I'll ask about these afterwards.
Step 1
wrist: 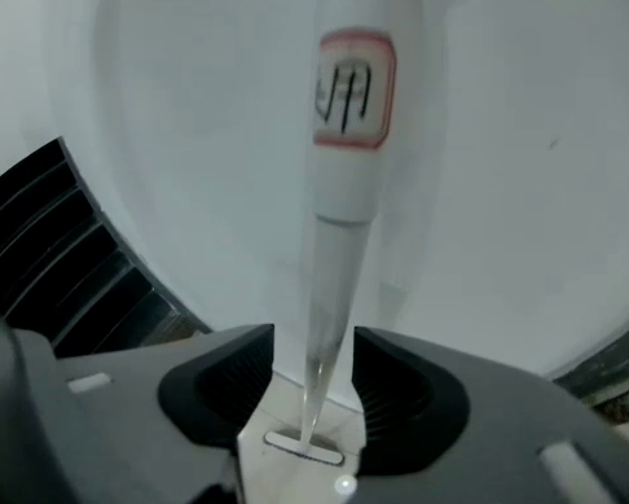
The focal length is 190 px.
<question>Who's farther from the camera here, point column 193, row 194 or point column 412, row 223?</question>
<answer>Point column 193, row 194.</answer>
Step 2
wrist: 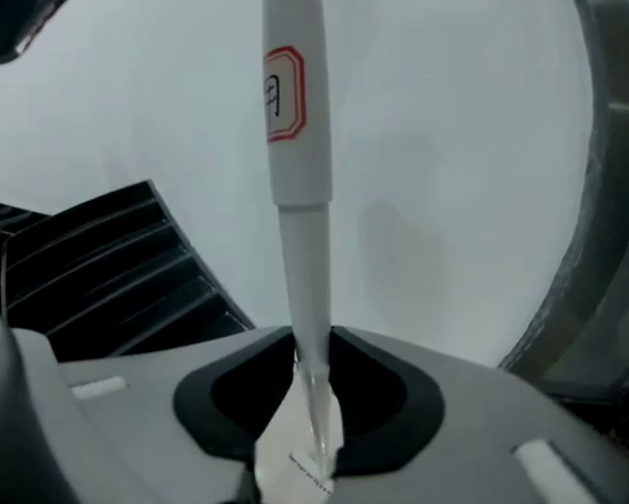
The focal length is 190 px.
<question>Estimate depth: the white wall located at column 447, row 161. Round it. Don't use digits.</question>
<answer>Twenty-one centimetres.</answer>
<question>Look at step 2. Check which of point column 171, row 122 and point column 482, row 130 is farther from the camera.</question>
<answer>Point column 171, row 122.</answer>
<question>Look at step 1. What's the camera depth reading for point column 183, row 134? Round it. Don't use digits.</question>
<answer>Eleven centimetres.</answer>
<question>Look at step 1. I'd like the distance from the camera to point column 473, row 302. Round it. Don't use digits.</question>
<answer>Nine centimetres.</answer>
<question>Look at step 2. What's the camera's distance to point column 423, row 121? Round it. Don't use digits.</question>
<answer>Twenty centimetres.</answer>
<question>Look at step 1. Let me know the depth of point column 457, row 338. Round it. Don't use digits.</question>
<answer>Eleven centimetres.</answer>
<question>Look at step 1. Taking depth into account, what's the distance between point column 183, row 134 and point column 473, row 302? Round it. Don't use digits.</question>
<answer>Twenty-two centimetres.</answer>
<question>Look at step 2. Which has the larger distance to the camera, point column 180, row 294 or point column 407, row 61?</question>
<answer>Point column 180, row 294.</answer>
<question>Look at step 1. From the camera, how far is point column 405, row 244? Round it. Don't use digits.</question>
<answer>Nine centimetres.</answer>
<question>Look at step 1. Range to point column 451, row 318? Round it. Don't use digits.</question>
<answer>Ten centimetres.</answer>
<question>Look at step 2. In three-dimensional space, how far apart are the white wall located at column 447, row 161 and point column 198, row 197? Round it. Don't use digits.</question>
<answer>Eighty-one centimetres.</answer>
